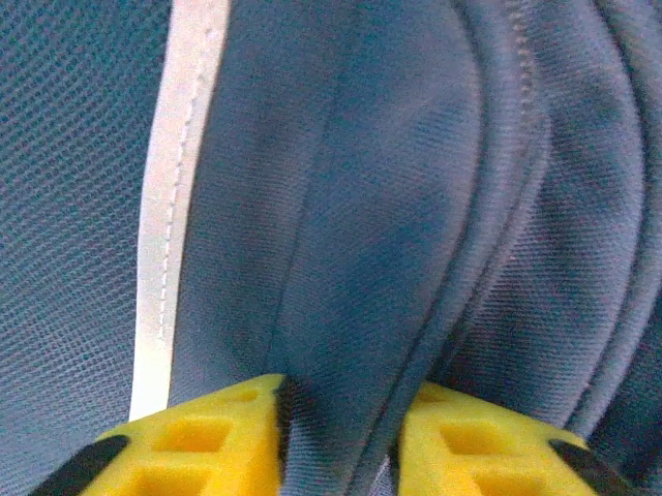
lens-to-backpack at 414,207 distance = 0.066 meters
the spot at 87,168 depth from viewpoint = 0.089 meters
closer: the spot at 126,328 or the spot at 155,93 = the spot at 155,93
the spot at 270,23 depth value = 0.077 meters
